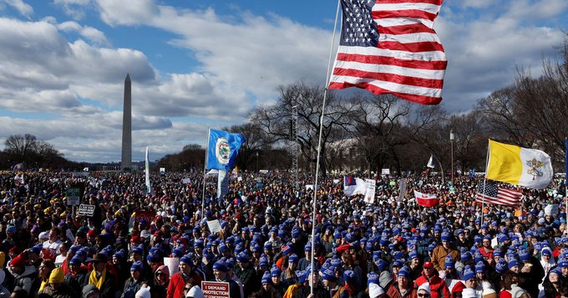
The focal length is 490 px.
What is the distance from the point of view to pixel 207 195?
1066 inches

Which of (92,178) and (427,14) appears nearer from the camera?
(427,14)

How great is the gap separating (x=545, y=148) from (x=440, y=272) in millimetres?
26628

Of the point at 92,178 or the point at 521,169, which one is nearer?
the point at 521,169

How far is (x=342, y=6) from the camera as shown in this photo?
21.6 feet

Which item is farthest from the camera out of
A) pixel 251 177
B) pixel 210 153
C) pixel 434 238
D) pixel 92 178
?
pixel 251 177

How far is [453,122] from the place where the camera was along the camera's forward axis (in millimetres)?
64625

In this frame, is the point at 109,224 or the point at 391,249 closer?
the point at 391,249

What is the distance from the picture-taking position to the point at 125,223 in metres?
15.9

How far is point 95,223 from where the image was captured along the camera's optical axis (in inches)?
595

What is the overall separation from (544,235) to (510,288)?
209 inches

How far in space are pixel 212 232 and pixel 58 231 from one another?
144 inches

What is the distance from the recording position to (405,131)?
5888 centimetres

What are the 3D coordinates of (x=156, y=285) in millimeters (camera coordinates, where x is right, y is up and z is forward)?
(-1705, -1817, 6598)

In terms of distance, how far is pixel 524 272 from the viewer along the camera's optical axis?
7000 millimetres

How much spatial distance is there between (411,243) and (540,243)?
2.31 meters

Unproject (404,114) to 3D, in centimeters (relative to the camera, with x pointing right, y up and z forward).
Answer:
(1428, 410, 5831)

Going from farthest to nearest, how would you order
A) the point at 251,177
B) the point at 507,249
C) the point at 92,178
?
1. the point at 251,177
2. the point at 92,178
3. the point at 507,249

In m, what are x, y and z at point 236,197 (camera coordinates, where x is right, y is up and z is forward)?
(-2.38, -2.42, 24.83)

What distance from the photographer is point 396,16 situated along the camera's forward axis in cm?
639

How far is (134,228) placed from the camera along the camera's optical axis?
43.1 ft

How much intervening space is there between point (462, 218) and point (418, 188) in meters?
17.9

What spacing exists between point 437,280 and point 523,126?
22334 millimetres
